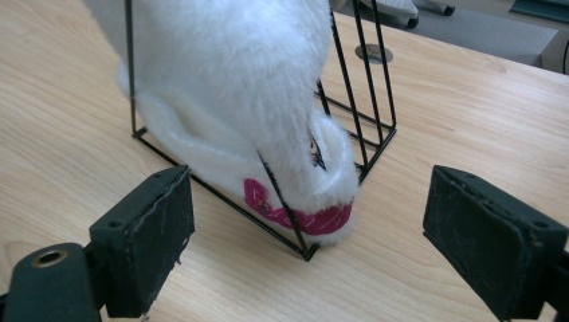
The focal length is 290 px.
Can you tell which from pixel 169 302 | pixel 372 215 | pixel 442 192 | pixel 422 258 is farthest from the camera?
pixel 372 215

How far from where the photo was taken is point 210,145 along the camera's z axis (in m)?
0.184

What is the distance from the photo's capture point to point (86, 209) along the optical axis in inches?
8.60

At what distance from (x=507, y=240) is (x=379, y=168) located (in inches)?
7.79

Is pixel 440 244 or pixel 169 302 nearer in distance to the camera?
pixel 440 244

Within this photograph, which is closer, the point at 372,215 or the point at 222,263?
the point at 222,263

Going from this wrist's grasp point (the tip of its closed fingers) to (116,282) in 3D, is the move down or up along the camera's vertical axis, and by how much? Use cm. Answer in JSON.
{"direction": "down", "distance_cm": 2.1}

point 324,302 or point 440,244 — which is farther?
point 324,302

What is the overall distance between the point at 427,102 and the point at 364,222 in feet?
0.576

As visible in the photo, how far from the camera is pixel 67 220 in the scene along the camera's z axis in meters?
0.212

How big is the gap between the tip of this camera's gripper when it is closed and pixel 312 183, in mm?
39

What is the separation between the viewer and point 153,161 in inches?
9.82

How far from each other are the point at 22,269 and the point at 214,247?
0.500 feet

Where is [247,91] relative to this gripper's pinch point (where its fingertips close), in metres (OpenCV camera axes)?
(-0.023, -0.033, 0.000)

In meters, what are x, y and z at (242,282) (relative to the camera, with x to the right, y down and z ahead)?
(-0.027, 0.080, 0.190)

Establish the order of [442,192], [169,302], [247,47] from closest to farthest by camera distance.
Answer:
1. [442,192]
2. [247,47]
3. [169,302]

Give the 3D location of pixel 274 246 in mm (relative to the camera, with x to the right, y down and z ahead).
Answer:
(-7, 61, 207)

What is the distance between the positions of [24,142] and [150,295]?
27.4 centimetres

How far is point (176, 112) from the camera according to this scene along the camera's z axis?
0.199m

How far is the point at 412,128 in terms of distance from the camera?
29.1 centimetres

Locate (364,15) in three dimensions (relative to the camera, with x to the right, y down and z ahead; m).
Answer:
(0.481, -0.869, 1.735)

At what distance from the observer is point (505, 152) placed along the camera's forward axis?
0.276 m

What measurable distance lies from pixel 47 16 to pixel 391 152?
48.7 centimetres

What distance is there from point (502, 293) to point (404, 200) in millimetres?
178

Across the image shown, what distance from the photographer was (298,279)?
193mm

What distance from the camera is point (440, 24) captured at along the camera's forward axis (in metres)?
1.707

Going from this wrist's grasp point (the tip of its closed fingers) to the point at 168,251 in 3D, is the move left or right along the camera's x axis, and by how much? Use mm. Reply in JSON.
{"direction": "left", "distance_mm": 41}
